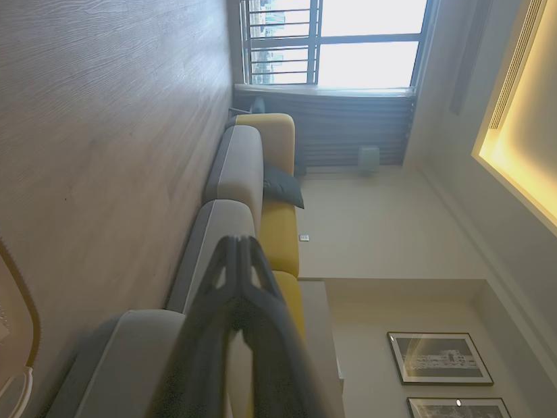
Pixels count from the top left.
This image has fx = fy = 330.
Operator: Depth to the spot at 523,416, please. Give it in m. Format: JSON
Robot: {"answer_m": 2.15}
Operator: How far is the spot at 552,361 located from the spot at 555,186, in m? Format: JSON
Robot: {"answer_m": 1.39}
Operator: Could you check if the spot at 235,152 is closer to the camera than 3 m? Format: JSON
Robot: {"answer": true}
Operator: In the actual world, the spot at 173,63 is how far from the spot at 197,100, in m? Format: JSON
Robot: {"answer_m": 0.46}
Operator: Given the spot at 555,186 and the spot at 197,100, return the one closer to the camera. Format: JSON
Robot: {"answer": "spot at 197,100"}
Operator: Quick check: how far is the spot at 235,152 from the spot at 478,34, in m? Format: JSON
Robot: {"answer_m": 2.87}
